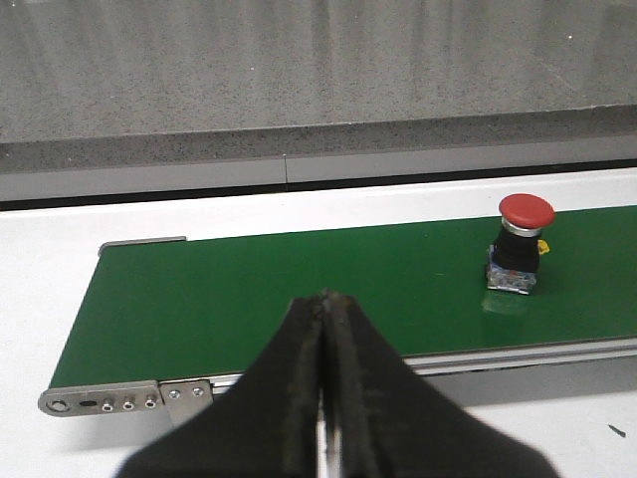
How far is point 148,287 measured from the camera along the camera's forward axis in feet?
1.345

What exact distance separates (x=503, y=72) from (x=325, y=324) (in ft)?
2.243

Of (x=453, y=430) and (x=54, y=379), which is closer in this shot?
(x=453, y=430)

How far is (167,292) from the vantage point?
405 mm

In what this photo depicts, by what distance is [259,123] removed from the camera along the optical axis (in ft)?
1.920

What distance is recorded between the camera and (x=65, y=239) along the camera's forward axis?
0.567 metres

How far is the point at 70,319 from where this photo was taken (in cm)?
47.2

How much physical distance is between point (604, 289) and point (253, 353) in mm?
277

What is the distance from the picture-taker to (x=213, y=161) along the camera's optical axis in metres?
0.600

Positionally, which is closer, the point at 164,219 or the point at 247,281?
the point at 247,281

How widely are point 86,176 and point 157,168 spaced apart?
0.087 metres

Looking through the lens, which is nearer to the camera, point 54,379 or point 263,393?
point 263,393

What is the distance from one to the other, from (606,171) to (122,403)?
0.628m

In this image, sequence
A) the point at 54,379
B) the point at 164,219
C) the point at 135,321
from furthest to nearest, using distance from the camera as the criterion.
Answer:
the point at 164,219 > the point at 135,321 > the point at 54,379

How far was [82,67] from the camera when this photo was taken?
28.89 inches

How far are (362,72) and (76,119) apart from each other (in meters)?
0.381

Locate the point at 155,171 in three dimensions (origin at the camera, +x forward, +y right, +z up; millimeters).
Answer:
(607, -202, 58)

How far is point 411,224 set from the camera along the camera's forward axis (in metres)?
0.469

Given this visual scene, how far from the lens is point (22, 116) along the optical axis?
609mm

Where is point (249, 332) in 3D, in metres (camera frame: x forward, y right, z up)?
(0.370, -0.053, -0.085)

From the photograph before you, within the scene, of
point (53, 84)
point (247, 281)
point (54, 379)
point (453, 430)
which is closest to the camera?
point (453, 430)

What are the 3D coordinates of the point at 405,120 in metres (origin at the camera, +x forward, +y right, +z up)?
(0.586, 0.103, 0.117)

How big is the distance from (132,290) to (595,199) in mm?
526
